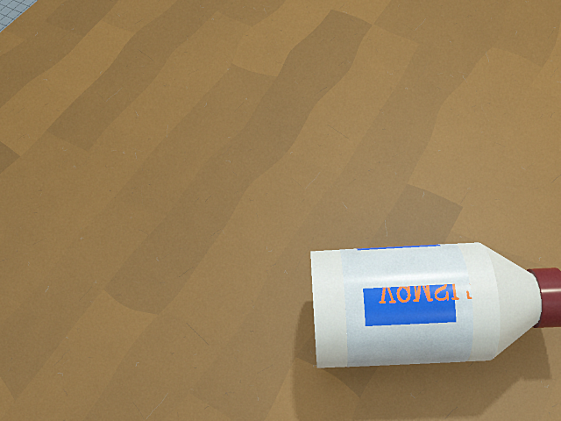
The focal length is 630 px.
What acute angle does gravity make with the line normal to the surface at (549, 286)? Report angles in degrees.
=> 3
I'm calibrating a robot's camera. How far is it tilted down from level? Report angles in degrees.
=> 56
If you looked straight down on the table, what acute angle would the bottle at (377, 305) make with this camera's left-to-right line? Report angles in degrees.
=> 1
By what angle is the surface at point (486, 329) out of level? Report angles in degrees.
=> 52
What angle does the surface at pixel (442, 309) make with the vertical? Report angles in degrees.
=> 59
